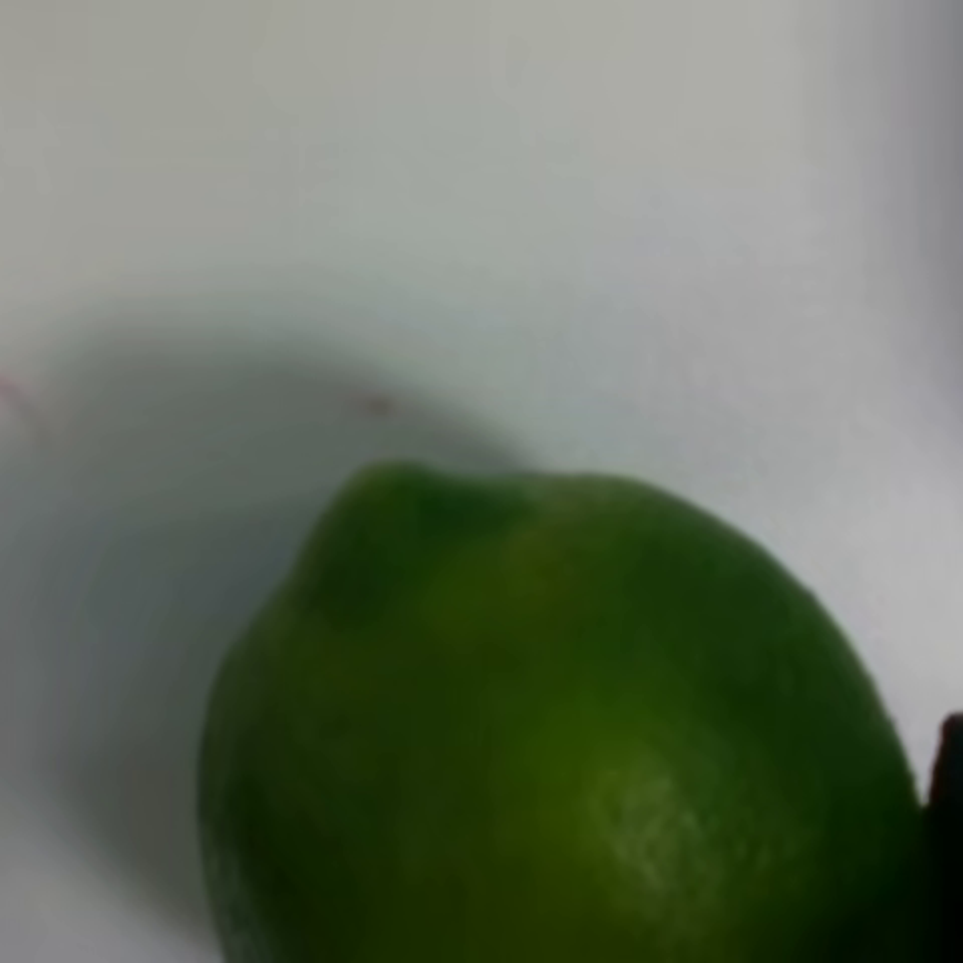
(1) distance from camera to the lime at (558, 731) in millimeters?
Solution: Looks like 90 millimeters.
(2) How far is the lime at (558, 731) displaced sideways from the gripper fingers in millimeters?
Solution: Looks like 9 millimeters to the right.
